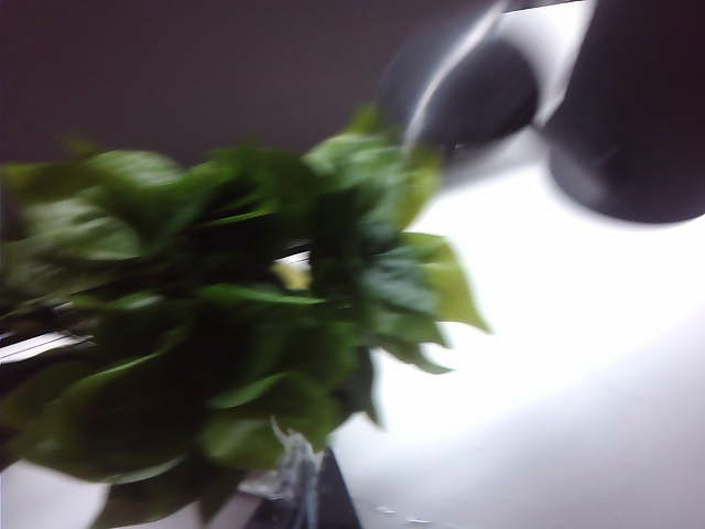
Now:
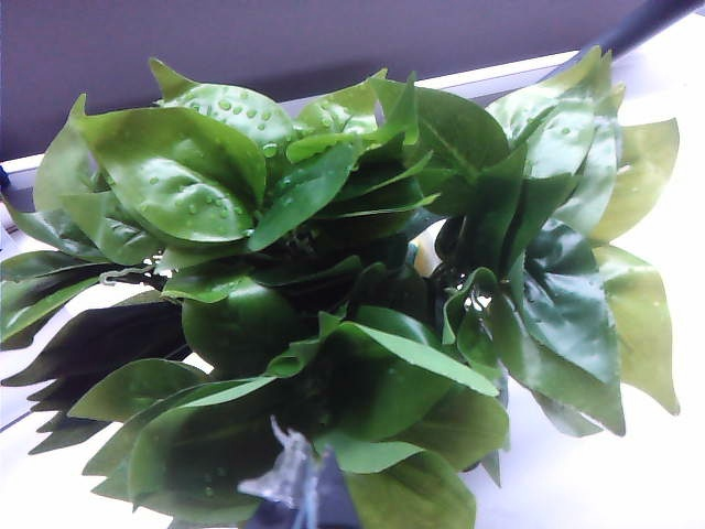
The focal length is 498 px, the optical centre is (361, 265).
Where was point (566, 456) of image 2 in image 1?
[470, 461]
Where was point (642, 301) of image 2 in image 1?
[446, 263]
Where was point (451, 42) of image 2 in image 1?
hidden
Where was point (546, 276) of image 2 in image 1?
[376, 256]
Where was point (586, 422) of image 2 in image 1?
[421, 356]
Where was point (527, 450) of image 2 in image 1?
[435, 462]
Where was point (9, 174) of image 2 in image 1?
out of view
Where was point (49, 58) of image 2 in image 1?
out of view
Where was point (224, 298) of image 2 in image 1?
[127, 305]
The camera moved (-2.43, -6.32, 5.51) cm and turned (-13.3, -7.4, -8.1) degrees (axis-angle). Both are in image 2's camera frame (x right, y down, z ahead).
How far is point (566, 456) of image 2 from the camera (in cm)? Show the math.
In image 1: (470, 461)
Lens distortion: small
Without the rotation = (470, 461) rotated by (13.3, 7.4, 8.1) degrees = (510, 358)
Parallax in y = 358 - 456 = -98 px
Pixels from centre = 358 - 265 = 93 px
Depth = (focal length * move down - pixels from centre * move ahead) / parallax = (498 * (-6.32) - 93 * 5.51) / (-98) = (-3147.36 - 512.43) / (-98) = -3659.79 / (-98) = 37.3 cm
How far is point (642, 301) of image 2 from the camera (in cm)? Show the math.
In image 1: (446, 263)
Lens distortion: small
Without the rotation = (446, 263) rotated by (13.3, 7.4, 8.1) degrees = (525, 161)
Parallax in y = 161 - 301 = -140 px
Pixels from centre = 161 - 265 = -104 px
Depth = (focal length * move down - pixels from centre * move ahead) / parallax = (498 * (-6.32) - (-104) * 5.51) / (-140) = (-3147.36 - (-573.04)) / (-140) = -2574.32 / (-140) = 18.4 cm
